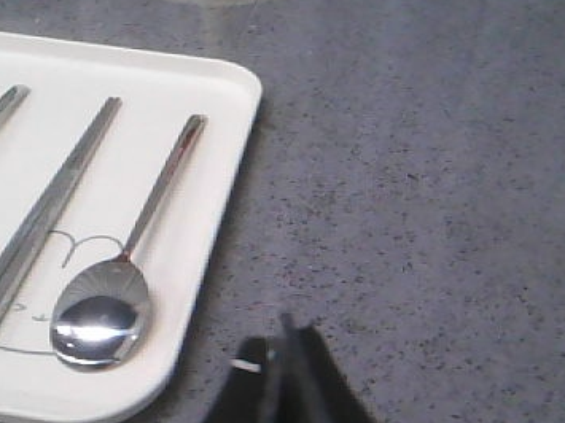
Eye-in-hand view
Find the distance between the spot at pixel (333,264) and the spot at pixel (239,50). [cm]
21.5
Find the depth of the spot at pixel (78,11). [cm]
54.5
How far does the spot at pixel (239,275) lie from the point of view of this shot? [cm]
34.3
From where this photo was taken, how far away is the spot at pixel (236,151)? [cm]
39.9
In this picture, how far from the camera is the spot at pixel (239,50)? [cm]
51.5
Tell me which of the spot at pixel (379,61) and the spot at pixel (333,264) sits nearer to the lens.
spot at pixel (333,264)
